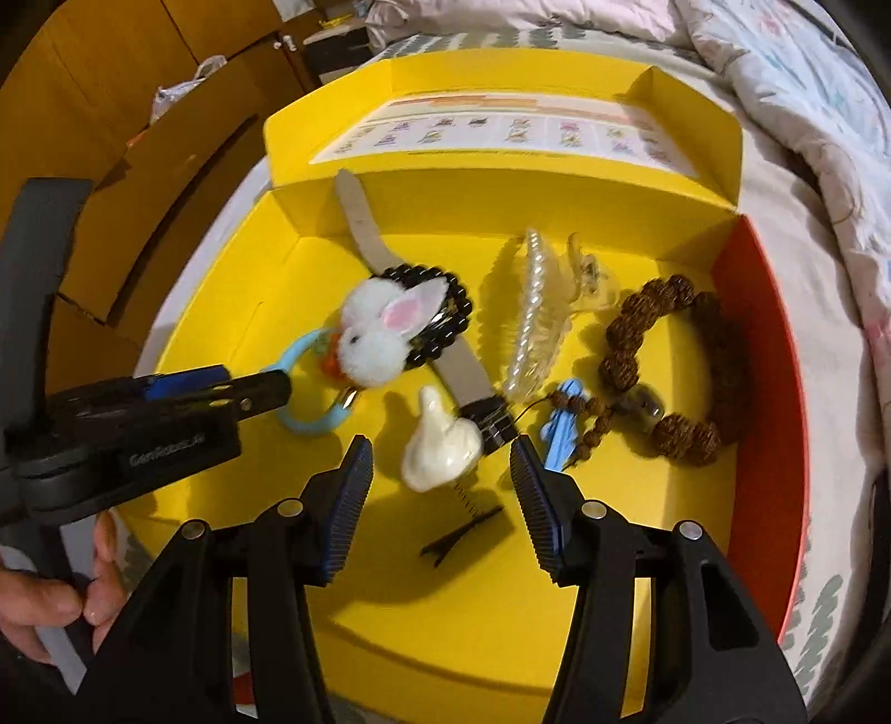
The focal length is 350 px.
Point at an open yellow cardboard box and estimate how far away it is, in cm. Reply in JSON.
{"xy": [557, 624], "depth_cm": 10.7}
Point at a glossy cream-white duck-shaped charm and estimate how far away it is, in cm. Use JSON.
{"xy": [440, 446], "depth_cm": 12.6}
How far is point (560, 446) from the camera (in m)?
0.135
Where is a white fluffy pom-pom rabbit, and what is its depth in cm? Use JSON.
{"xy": [379, 334], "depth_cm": 14.0}
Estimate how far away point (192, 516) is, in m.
0.165
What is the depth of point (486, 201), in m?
0.193
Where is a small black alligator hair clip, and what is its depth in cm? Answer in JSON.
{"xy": [463, 529], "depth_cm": 13.4}
